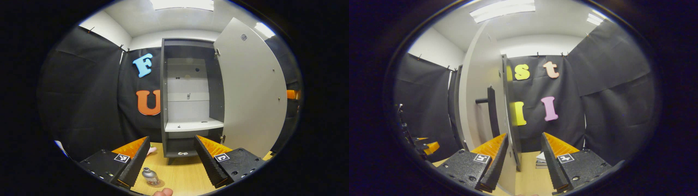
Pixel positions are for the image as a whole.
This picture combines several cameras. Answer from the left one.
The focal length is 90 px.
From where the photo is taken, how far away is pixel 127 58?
3.068ft

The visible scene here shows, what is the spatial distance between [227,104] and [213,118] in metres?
0.231

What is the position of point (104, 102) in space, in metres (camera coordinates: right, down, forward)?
(-0.698, 0.043, 0.673)

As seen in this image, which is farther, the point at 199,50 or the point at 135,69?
the point at 135,69

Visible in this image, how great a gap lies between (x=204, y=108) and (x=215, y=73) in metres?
0.315

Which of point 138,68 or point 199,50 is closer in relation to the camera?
point 199,50

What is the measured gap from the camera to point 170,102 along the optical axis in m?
0.667

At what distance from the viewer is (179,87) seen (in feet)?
2.239

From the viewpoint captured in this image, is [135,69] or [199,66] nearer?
[199,66]

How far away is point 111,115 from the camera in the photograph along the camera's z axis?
28.68 inches

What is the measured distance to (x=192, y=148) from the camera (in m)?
0.475

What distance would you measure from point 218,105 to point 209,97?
0.547ft

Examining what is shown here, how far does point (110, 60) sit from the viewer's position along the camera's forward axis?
2.362 ft

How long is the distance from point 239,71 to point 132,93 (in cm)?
94.3

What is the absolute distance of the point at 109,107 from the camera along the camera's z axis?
0.724m

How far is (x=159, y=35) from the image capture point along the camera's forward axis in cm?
117.7

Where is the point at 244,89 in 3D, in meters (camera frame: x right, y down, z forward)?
(0.281, -0.043, 0.261)

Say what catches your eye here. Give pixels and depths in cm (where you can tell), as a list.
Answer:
- bottle (150, 176)
- table (185, 174)
- cabinet (190, 95): 67.3 cm
- coaster (160, 183)
